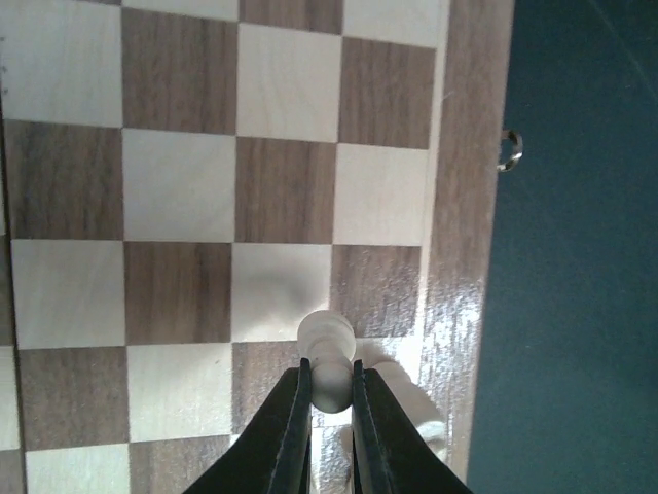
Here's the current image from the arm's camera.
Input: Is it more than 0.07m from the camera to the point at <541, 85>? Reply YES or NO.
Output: YES
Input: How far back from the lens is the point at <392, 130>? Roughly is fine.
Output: ~0.12m
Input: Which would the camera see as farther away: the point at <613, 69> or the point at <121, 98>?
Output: The point at <613, 69>
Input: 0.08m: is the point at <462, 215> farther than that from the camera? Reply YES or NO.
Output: YES
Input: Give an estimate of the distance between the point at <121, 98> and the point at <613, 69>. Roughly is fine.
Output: ~0.18m
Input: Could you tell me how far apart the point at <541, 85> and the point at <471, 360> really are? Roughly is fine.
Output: ~0.11m
